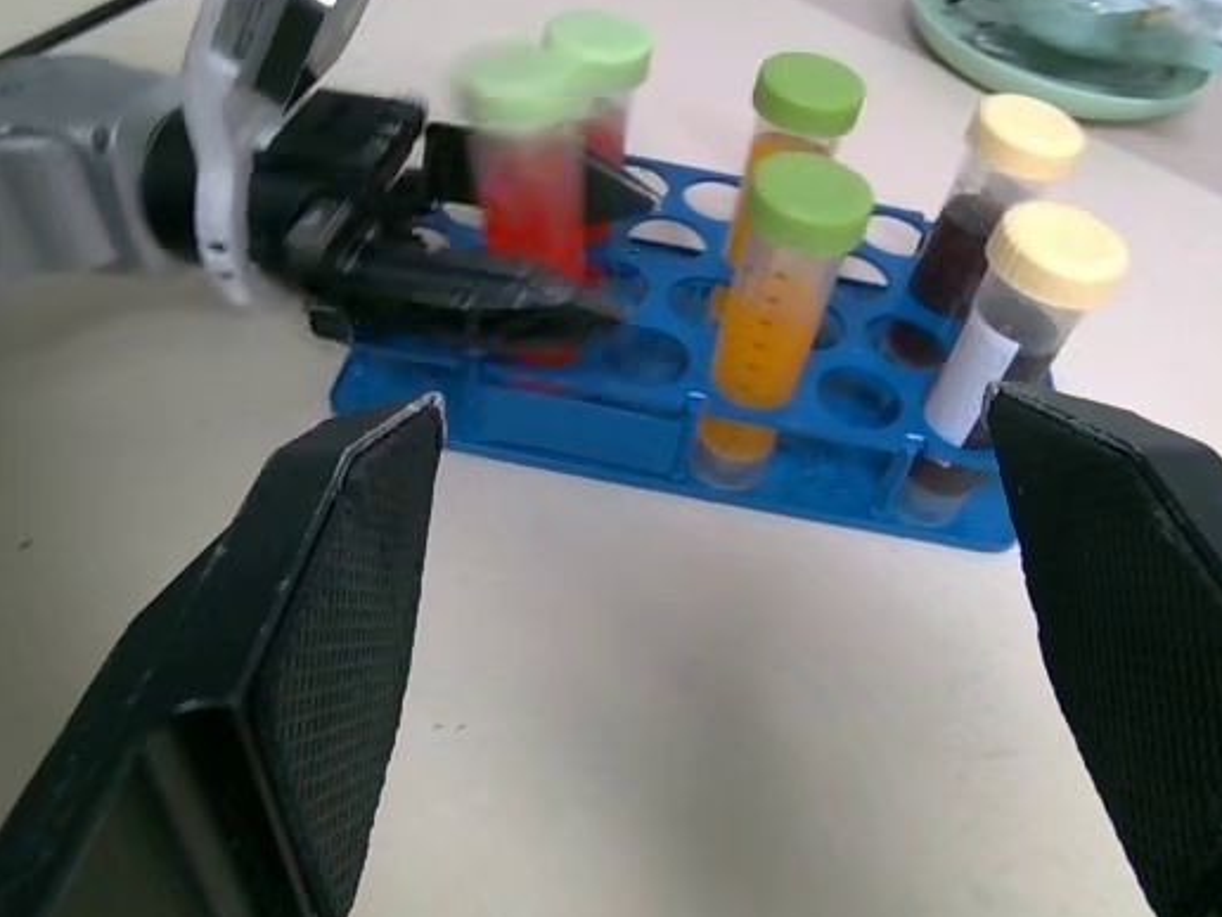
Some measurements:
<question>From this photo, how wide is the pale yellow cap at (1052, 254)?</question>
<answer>The pale yellow cap at (1052, 254) is roughly 32 mm across.</answer>
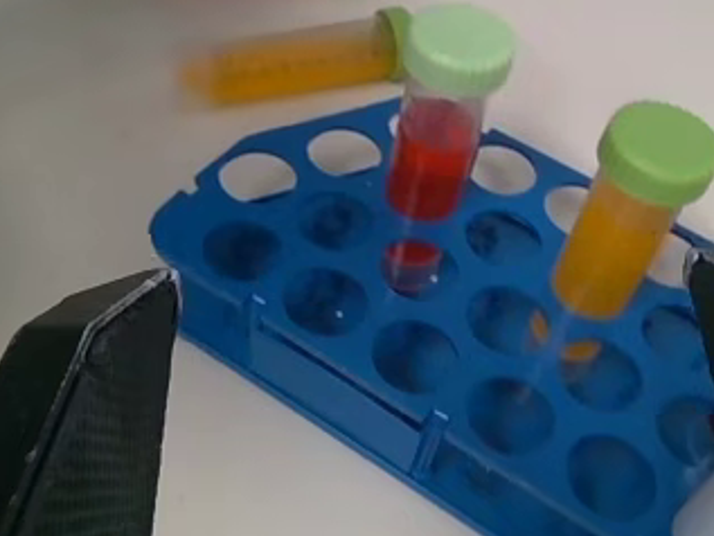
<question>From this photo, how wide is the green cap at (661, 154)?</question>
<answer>The green cap at (661, 154) is roughly 32 mm across.</answer>
